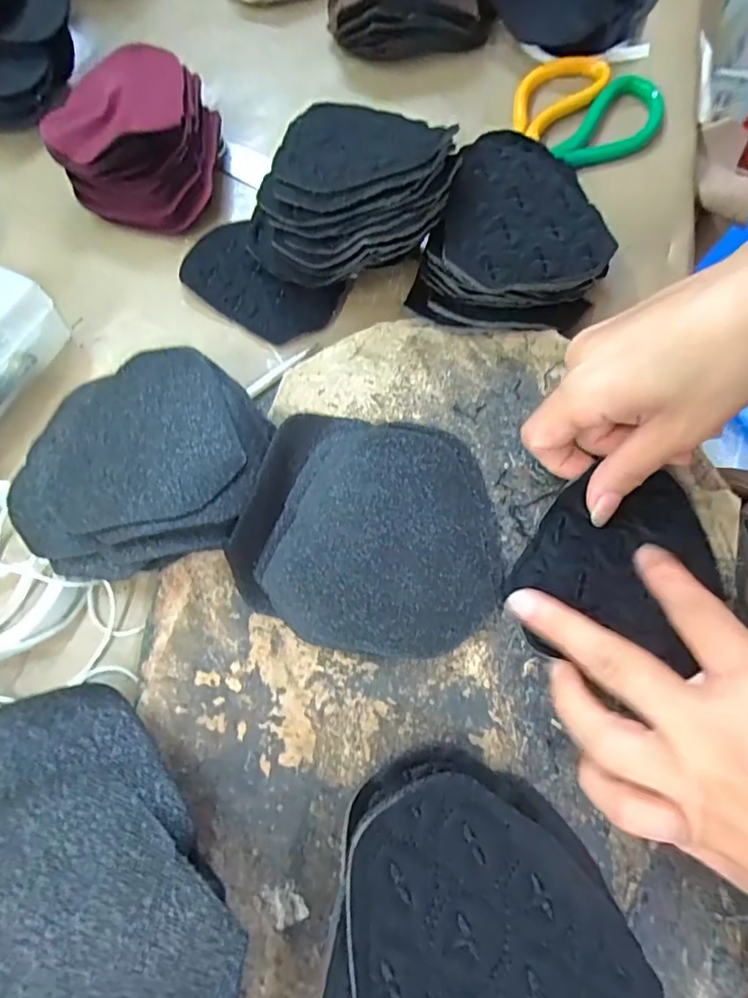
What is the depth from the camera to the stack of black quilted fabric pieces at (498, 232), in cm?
31.2
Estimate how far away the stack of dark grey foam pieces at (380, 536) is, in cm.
25.7
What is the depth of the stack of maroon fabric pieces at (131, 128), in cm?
35.9
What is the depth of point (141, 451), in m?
0.250
